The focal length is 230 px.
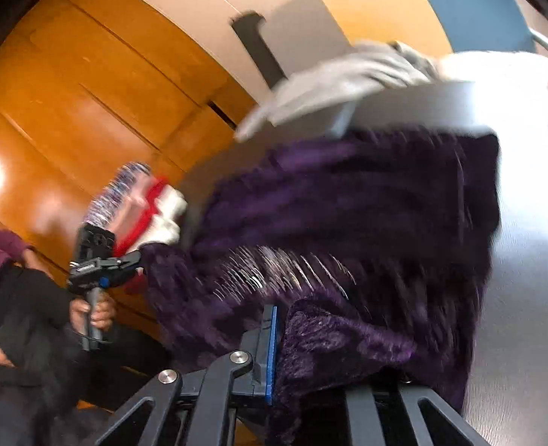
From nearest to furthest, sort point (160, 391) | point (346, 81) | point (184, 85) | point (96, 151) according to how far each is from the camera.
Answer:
point (160, 391) → point (346, 81) → point (96, 151) → point (184, 85)

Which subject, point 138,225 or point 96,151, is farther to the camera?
point 96,151

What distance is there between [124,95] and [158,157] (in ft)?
1.349

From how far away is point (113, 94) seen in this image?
0.827m

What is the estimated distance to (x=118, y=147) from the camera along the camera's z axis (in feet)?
2.898

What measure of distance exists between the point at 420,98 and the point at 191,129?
1079 mm

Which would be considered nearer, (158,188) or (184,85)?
(158,188)

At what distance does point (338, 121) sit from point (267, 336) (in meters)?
0.469

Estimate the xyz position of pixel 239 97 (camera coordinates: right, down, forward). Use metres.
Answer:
(-0.211, -0.768, 1.259)

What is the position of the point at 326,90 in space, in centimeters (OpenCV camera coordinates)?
(17.9, -46.9, 70.4)

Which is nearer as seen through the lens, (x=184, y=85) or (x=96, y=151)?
(x=96, y=151)

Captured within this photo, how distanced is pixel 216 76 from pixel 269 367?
4.872 ft

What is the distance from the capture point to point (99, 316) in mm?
268

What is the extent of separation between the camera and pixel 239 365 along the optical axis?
0.068 m

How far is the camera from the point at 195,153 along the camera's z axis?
1.119 meters

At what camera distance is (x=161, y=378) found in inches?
2.28

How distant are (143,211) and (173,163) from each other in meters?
0.695

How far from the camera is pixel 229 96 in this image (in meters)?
1.220

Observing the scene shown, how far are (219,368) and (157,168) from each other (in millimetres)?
1137

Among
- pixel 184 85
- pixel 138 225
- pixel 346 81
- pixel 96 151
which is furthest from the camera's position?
pixel 184 85

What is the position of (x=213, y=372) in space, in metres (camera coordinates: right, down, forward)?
(-0.021, 0.050, 0.064)

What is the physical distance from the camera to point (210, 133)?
1161mm

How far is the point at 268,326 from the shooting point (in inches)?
3.63
